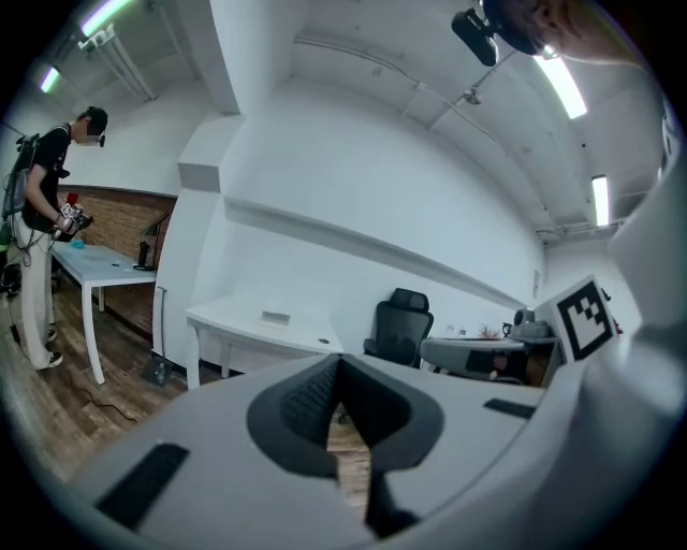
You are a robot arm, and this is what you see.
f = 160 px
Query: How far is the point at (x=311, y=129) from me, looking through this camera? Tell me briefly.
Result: I'd say 1.089 metres.
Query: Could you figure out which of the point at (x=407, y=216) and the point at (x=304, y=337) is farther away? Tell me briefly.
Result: The point at (x=407, y=216) is farther.
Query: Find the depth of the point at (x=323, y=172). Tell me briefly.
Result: 1.124 metres from the camera.
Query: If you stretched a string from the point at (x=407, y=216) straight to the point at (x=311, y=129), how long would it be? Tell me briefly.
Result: They're about 1.115 metres apart.
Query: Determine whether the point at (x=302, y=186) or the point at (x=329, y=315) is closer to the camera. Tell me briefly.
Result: The closer one is the point at (x=302, y=186).
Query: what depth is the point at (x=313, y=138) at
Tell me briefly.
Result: Maybe 1.097 metres.
